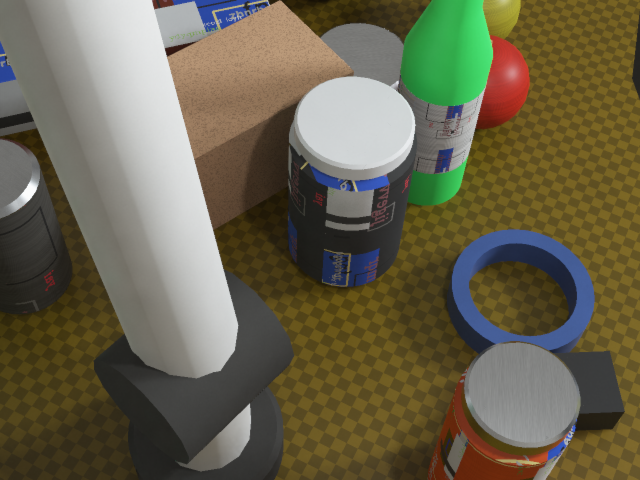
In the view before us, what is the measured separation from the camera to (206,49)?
71.3 centimetres

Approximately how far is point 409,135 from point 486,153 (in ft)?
0.631

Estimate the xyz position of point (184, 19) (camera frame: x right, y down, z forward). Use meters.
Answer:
(-0.107, -0.175, 0.778)

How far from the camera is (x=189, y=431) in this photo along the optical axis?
49.9 cm

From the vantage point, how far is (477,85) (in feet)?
2.148

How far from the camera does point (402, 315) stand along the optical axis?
703 mm

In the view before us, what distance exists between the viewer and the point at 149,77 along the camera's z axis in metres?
0.365

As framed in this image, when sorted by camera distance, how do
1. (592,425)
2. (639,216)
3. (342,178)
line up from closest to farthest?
(342,178) → (592,425) → (639,216)

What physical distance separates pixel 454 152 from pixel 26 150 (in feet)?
0.969

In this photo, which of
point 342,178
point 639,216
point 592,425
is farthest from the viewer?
point 639,216

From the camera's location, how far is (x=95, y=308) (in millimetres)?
698

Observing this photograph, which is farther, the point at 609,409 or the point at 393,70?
the point at 393,70

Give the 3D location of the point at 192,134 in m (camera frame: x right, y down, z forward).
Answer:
(-0.087, -0.072, 0.668)

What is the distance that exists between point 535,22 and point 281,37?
270mm

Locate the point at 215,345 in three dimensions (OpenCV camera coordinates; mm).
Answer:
(-52, 53, 491)

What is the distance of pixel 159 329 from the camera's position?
465 millimetres

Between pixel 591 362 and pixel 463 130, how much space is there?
0.594 feet

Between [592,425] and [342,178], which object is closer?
[342,178]

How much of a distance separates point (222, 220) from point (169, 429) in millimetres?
262

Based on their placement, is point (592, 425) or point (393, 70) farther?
point (393, 70)

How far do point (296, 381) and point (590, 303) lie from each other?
212 mm

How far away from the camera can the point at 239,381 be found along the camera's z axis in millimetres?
514

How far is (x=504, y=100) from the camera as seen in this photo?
0.753 meters
